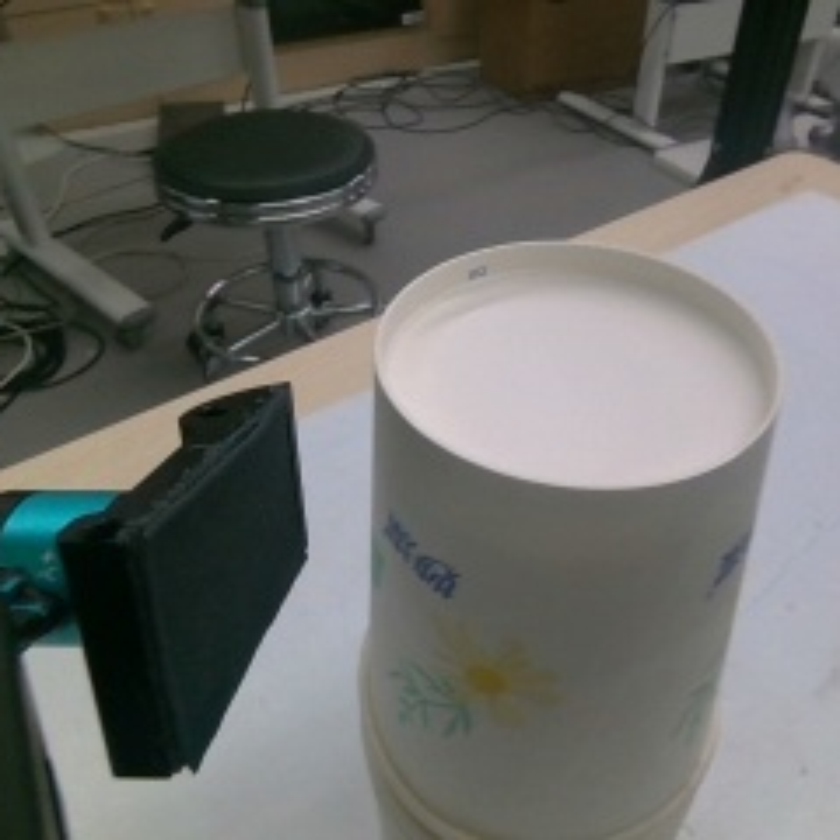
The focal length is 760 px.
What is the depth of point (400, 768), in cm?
13.0
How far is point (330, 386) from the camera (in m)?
0.384
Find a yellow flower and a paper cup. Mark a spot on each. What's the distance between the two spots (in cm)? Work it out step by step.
Yellow flower: pixel (502, 684), depth: about 10.2 cm
Paper cup: pixel (579, 369), depth: about 10.5 cm
Gap across the image: about 4.4 cm
Depth gap = 10.5 - 10.2 = 0.3 cm
Distance = sqrt(gap across the image^2 + depth gap^2) = sqrt(4.4^2 + 0.3^2) = 4.4 cm
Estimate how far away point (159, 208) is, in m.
1.807
